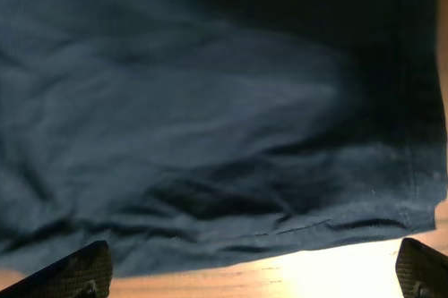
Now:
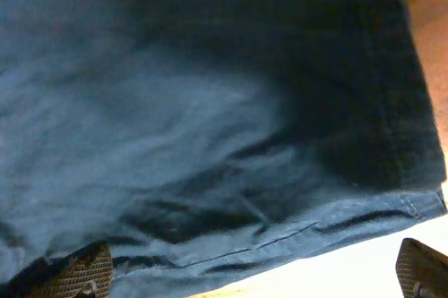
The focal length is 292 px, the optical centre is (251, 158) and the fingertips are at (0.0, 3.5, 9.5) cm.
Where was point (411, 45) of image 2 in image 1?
[438, 86]
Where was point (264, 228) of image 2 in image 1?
[287, 217]
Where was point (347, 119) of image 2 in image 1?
[374, 137]
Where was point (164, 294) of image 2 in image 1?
[178, 265]
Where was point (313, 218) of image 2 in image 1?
[331, 214]
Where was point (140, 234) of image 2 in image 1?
[166, 208]
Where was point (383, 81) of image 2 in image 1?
[411, 112]
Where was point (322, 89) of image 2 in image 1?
[355, 108]
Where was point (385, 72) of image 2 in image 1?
[413, 105]
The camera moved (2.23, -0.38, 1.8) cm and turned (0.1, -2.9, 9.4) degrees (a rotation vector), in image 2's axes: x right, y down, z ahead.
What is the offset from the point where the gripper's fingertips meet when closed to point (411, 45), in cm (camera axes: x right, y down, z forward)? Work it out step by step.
In image 1: (438, 86)
Lens distortion: small
Corrected for the turn = (438, 86) rotated by (-0.1, 2.9, -9.4) degrees = (444, 52)
Shift in x = 444 - 411 = 33 px
Pixels from centre = 444 - 251 = 193 px
Depth = (focal length * move right - pixels from centre * move ahead) / shift = (292 * 2.23 - 193 * 1.8) / 33 = (651.16 - 347.4) / 33 = 303.76 / 33 = 9.2 cm
Right of the camera = (x - centre x) * depth / focal length = (411 - 251) * 9.2 / 292 = 5.0 cm
Down from the camera = (y - centre y) * depth / focal length = (45 - 158) * 9.2 / 292 = -3.6 cm
Offset = (right, down, depth) - fingertips = (5.0, -3.6, 9.2) - (0.0, 3.5, 9.5) = (5.0, -7.1, -0.3) cm
Is that point where the fingertips would close? no
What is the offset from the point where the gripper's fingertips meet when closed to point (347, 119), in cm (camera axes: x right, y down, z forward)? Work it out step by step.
In image 1: (374, 137)
Lens distortion: small
Corrected for the turn = (374, 137) rotated by (-0.1, 2.9, -9.4) degrees = (386, 116)
Shift in x = 386 - 347 = 39 px
Pixels from centre = 386 - 251 = 135 px
Depth = (focal length * move right - pixels from centre * move ahead) / shift = (292 * 2.23 - 135 * 1.8) / 39 = (651.16 - 243) / 39 = 408.16 / 39 = 10.5 cm
Right of the camera = (x - centre x) * depth / focal length = (347 - 251) * 10.5 / 292 = 3.5 cm
Down from the camera = (y - centre y) * depth / focal length = (119 - 158) * 10.5 / 292 = -1.4 cm
Offset = (right, down, depth) - fingertips = (3.5, -1.4, 10.5) - (0.0, 3.5, 9.5) = (3.5, -4.9, 1.0) cm
Is that point where the fingertips would close? no
